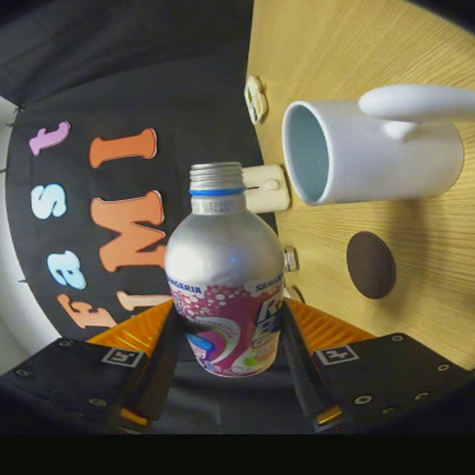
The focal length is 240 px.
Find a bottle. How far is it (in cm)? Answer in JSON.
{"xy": [225, 249], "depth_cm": 10.2}
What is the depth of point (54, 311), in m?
0.838
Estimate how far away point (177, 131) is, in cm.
70.0
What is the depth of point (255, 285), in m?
0.104
